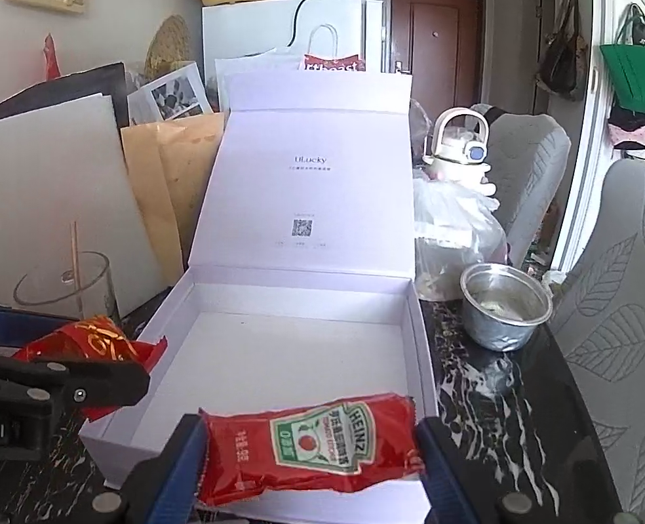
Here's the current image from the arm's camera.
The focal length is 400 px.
Question: From where this photo was taken, how far away is pixel [571, 256]?
(A) 190.3 cm
(B) 744.6 cm
(C) 376.5 cm
(D) 96.2 cm
Answer: (A) 190.3 cm

Question: Estimate the distance from the camera to pixel [518, 174].
(A) 66.0 cm
(B) 30.7 cm
Answer: (A) 66.0 cm

Question: How far are pixel [573, 342] and pixel [297, 475] from each other?
(A) 49.4 cm
(B) 30.8 cm
(C) 19.2 cm
Answer: (A) 49.4 cm

Question: closer one? pixel [573, 342] / pixel [297, 475]
(A) pixel [573, 342]
(B) pixel [297, 475]
Answer: (B) pixel [297, 475]

Question: So how far is pixel [446, 23] from pixel [624, 221]?
(A) 381.9 cm
(B) 765.5 cm
Answer: (A) 381.9 cm

